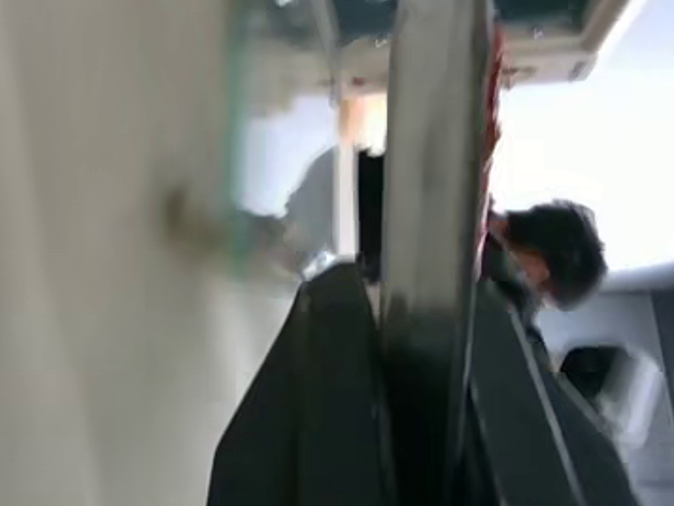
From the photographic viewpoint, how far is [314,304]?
7.8cm

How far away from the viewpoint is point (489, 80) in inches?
2.51

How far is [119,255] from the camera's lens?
7.07 inches

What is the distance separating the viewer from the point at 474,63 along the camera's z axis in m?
0.063

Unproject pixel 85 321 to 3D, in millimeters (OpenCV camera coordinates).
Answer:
(-56, 15, 166)

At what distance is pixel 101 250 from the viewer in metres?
0.171

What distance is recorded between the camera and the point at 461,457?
0.065 m

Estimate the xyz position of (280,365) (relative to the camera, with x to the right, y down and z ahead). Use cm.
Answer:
(-0.5, 1.1, 7.3)

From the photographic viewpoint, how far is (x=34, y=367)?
0.489 feet

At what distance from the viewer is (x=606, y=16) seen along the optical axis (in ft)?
1.417

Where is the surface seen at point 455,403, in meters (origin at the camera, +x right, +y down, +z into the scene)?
(0.010, 0.013, 0.065)

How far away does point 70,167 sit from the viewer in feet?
0.519
